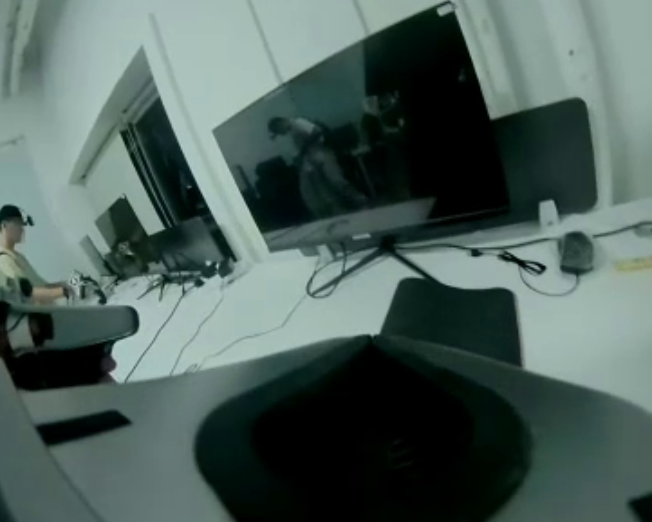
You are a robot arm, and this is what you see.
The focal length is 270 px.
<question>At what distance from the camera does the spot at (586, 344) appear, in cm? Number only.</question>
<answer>26.3</answer>
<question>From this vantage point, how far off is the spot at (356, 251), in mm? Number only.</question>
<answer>748</answer>
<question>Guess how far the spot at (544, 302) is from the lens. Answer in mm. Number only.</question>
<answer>349</answer>
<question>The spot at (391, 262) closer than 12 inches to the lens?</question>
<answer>no</answer>
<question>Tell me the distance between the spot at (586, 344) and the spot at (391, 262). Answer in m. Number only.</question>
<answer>0.456</answer>
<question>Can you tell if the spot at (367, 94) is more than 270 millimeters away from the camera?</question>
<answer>yes</answer>
